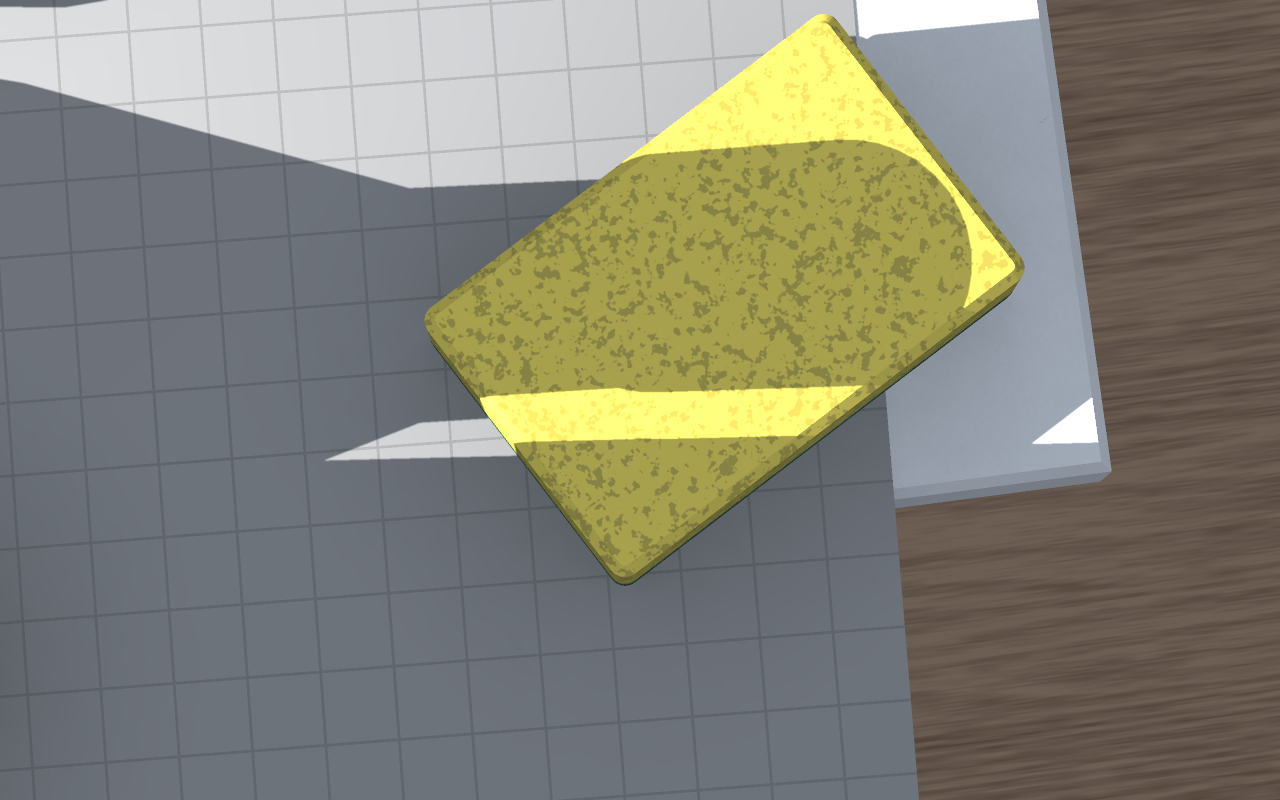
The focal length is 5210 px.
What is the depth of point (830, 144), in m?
0.977
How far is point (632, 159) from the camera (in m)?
0.978
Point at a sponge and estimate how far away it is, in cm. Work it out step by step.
Position in the image: (724, 299)
Endpoints: (518, 455), (930, 141)
Apparent span = sqrt((930 - 518)^2 + (455 - 141)^2) = 518 px
Physical span ≈ 9.7 cm
Depth = focal length * physical span / apparent span = 5210 * 9.7 / 518 = 97.6 cm
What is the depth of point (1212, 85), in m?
1.676
